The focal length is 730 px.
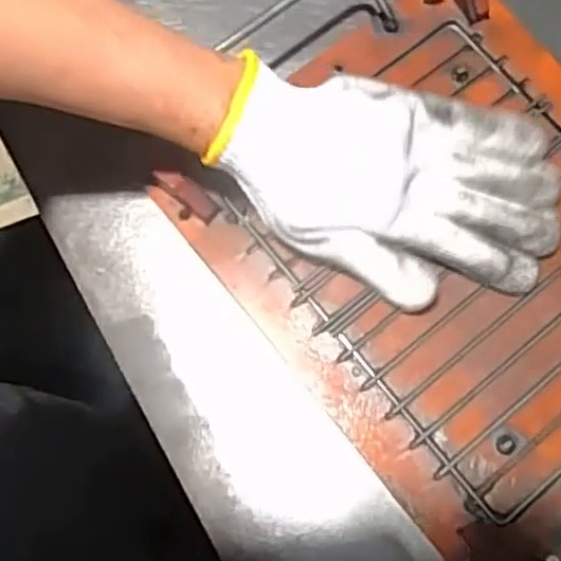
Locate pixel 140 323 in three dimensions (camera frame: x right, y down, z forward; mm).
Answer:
(-79, 25, 429)

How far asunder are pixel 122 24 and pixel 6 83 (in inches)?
2.23

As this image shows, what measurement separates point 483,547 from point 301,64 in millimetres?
300

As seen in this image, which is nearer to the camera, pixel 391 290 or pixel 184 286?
pixel 391 290

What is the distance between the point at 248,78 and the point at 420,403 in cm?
19.1

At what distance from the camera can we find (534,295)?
15.70 inches

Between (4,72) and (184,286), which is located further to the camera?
(184,286)

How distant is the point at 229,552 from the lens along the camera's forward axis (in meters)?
0.40

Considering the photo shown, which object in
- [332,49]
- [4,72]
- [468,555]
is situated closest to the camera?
[4,72]

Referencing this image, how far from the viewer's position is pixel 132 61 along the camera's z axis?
341 millimetres

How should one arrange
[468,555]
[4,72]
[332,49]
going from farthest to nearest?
[332,49] > [468,555] > [4,72]

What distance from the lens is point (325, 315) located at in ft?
1.33

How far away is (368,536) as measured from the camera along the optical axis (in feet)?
1.26

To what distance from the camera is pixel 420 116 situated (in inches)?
15.31

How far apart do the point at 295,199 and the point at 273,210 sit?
0.01 m

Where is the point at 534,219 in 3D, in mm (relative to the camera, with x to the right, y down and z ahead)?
(143, -34, 399)

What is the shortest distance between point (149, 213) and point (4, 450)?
7.09 inches

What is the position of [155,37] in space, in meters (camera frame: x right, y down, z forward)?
(-0.058, -0.114, 0.349)

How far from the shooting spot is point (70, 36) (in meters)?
0.33

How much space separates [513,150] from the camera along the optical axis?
0.40m

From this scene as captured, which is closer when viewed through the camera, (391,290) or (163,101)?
(163,101)

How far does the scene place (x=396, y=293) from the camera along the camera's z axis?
0.39 m

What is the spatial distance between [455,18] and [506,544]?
31.0 centimetres
